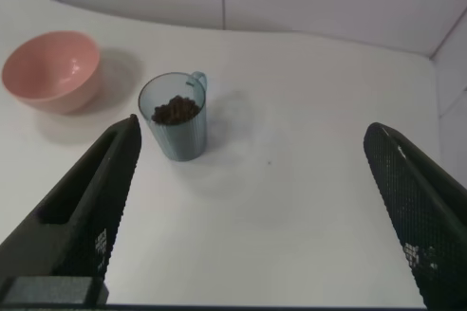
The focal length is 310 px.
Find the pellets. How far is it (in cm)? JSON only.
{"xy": [175, 110], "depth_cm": 42.0}
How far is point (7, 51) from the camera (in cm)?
59.1
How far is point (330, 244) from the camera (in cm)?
39.4
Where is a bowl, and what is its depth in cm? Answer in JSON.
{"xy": [52, 69], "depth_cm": 52.2}
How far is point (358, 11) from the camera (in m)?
0.536
